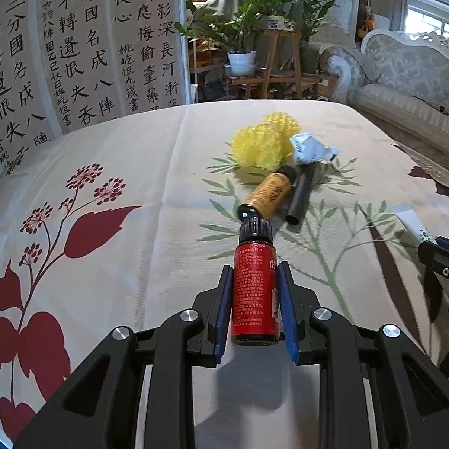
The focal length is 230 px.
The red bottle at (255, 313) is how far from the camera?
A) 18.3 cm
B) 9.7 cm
B)
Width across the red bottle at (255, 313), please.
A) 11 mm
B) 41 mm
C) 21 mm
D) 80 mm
C)
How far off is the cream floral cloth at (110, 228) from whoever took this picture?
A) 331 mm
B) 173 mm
B)
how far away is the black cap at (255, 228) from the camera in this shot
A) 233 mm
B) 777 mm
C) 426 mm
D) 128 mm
D)
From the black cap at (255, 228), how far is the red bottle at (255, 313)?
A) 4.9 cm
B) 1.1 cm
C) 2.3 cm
A)
